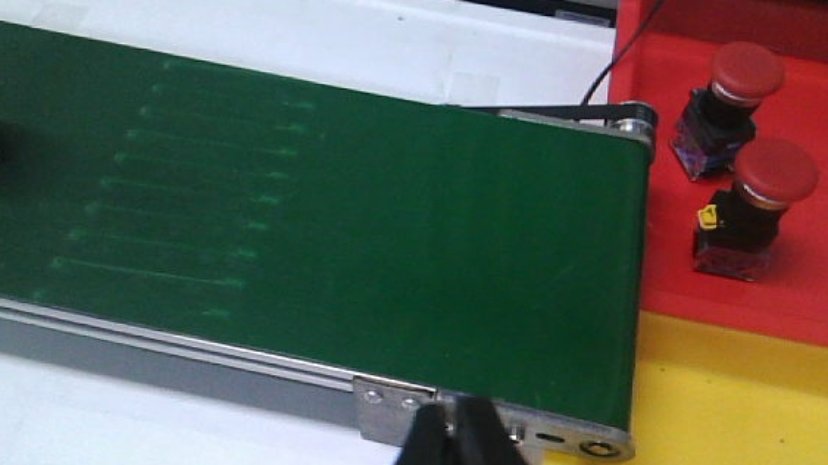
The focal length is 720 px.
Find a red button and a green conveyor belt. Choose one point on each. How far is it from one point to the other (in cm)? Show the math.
Red button: at (781, 174), depth ≈ 34.1 cm
Green conveyor belt: at (366, 233), depth ≈ 32.4 cm
Difference across the image ≈ 19.4 cm
Depth difference = 34.1 - 32.4 = 1.7 cm
Distance = √(difference across the image² + depth difference²) = √(19.4² + 1.7²) = 19.5 cm
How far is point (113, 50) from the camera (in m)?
0.37
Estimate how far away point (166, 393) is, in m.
0.35
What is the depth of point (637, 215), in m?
0.34
